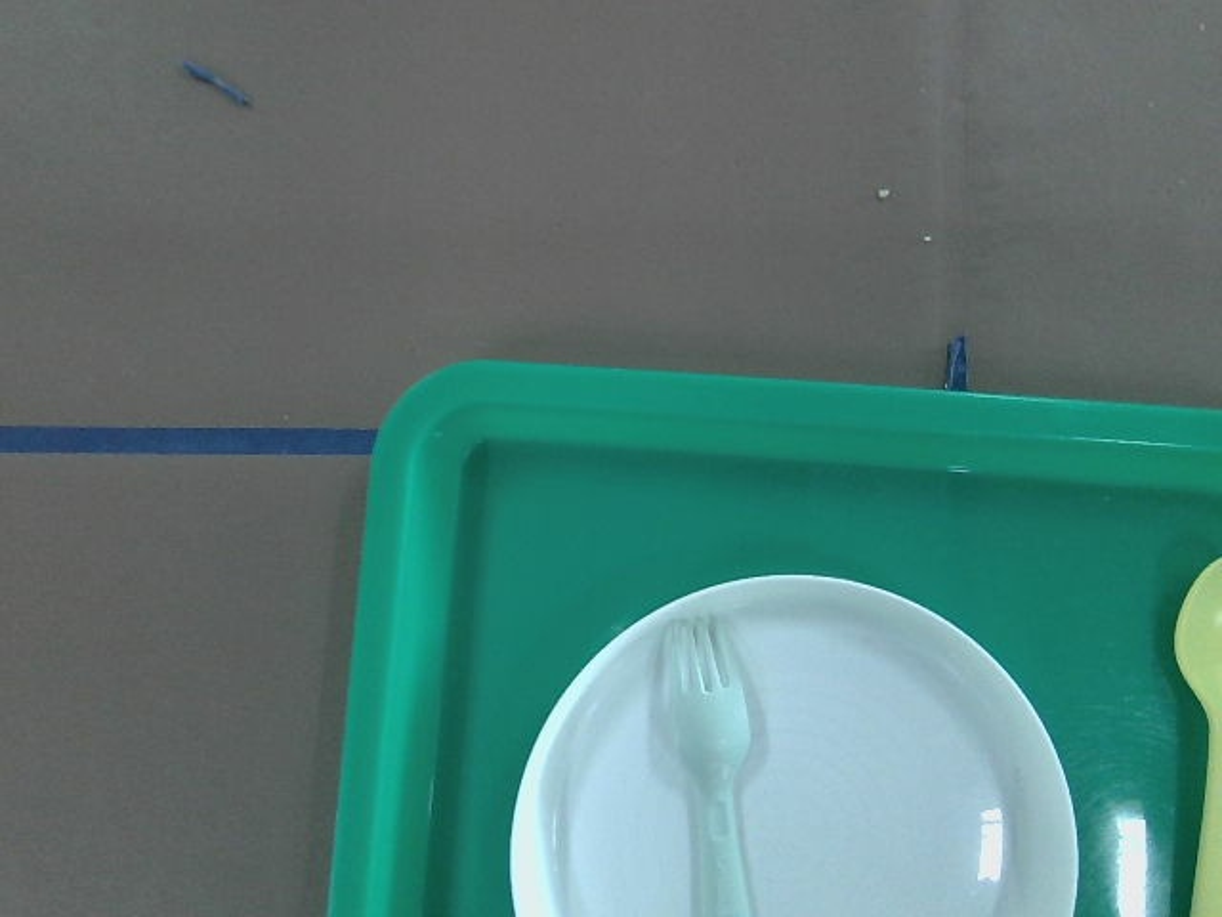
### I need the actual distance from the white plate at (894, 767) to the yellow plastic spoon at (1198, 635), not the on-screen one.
Approximately 0.111 metres.

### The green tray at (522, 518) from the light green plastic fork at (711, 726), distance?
Roughly 0.097 metres in a straight line.

